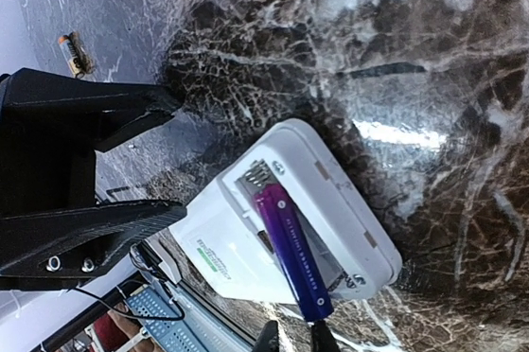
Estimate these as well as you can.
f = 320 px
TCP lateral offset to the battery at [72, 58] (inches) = 7 left
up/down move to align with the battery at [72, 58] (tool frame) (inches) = 3 up
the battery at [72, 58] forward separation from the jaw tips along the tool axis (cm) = 17
